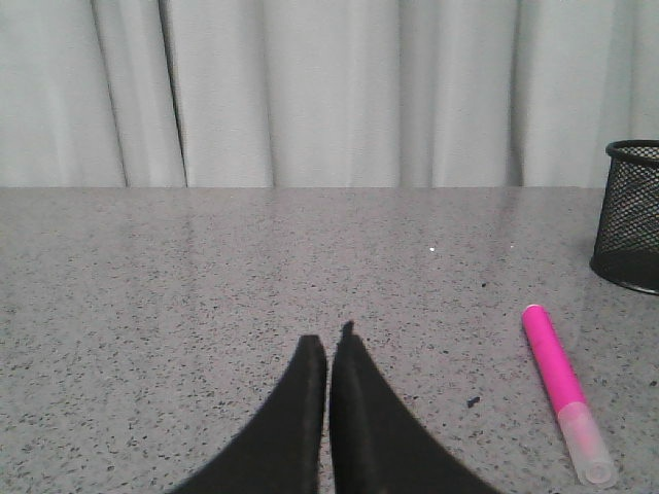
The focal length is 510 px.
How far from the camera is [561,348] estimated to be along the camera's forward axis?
0.916ft

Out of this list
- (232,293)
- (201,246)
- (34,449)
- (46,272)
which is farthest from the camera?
(201,246)

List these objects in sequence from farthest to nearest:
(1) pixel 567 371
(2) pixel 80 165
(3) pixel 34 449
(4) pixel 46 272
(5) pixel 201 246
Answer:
1. (2) pixel 80 165
2. (5) pixel 201 246
3. (4) pixel 46 272
4. (1) pixel 567 371
5. (3) pixel 34 449

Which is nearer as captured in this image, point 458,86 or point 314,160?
point 458,86

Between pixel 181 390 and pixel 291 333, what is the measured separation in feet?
0.247

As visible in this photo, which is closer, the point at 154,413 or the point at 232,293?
the point at 154,413

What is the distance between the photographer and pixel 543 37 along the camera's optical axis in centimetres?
59.5

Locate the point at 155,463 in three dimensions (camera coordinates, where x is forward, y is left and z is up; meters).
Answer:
(0.222, 0.075, -0.103)

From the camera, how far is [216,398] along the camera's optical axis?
260 mm

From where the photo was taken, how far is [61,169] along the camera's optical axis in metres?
0.630

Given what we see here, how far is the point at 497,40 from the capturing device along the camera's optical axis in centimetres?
59.2

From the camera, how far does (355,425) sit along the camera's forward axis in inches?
3.03

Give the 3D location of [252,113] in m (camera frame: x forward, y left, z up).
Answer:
(0.609, 0.093, 0.135)

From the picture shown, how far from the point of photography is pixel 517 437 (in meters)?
0.234

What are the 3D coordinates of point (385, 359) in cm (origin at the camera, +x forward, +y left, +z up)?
(29.0, -3.2, -7.6)

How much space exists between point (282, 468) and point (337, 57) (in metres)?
0.583

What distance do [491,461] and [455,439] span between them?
18 mm

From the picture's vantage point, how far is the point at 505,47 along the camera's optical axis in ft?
1.972

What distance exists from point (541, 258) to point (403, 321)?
16.3cm

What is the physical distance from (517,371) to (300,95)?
444 millimetres

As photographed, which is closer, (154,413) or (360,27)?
(154,413)

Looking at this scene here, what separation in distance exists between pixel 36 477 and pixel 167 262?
0.220m

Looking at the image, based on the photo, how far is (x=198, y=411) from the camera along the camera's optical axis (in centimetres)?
25.2
